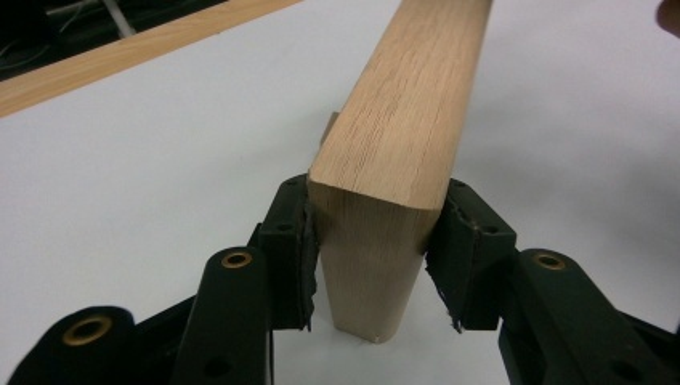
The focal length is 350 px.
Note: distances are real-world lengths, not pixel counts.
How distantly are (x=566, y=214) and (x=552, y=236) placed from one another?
0.02 meters

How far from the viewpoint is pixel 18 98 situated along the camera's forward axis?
0.32m

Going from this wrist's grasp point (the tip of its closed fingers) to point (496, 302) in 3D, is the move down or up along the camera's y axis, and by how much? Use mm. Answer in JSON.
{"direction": "down", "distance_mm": 18}

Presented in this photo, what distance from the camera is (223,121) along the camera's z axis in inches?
10.37

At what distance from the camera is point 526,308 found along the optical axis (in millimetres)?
64

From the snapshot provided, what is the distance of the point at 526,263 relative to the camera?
69mm

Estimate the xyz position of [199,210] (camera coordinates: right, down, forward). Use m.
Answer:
(-0.087, 0.012, 0.217)

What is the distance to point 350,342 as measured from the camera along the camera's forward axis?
0.552 ft

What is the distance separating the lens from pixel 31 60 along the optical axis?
4.535ft

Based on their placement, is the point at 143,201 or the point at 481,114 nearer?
the point at 143,201

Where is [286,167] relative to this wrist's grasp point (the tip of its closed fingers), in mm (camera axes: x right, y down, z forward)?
(-46, -23, 122)

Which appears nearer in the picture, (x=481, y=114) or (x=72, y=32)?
(x=481, y=114)

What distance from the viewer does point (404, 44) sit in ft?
0.34

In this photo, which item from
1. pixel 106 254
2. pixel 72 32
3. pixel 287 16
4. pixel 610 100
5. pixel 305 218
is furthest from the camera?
pixel 72 32

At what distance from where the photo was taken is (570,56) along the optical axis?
29.3cm

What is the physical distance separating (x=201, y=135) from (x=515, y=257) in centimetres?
23.6

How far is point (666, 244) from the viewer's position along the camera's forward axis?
192mm

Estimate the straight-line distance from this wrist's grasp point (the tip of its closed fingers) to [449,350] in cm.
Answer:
9.6

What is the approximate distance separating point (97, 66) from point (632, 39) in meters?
0.51

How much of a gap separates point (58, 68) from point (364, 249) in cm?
41.7

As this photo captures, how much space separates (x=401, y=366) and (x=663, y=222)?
17.6 cm

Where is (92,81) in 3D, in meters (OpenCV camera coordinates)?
(-0.240, -0.108, 0.336)

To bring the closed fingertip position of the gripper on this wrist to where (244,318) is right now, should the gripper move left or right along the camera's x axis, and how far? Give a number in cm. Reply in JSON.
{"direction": "left", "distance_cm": 2.6}

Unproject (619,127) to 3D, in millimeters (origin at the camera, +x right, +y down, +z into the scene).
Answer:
(200, -46, 245)

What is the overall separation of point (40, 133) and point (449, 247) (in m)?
0.32

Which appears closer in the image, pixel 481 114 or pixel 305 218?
pixel 305 218

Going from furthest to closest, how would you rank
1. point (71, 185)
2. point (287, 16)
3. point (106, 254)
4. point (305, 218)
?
1. point (287, 16)
2. point (71, 185)
3. point (106, 254)
4. point (305, 218)
